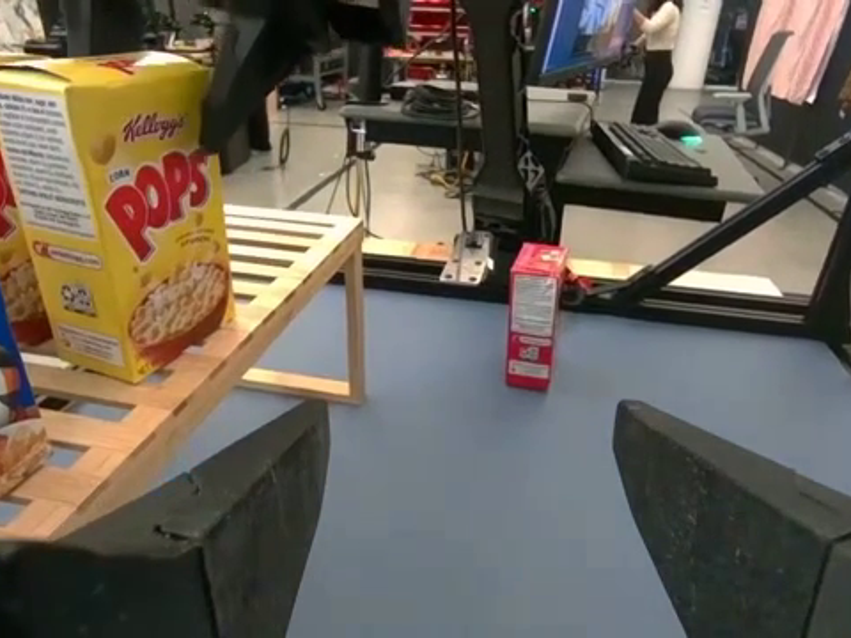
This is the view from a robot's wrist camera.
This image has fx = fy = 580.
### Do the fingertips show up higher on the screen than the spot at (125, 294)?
No.

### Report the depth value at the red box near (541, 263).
0.501 m.

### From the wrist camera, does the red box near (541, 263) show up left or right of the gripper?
Right.

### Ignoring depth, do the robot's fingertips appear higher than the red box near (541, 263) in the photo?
No.

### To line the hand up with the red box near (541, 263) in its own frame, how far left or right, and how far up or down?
Right by 0.093 m, down by 0.065 m.

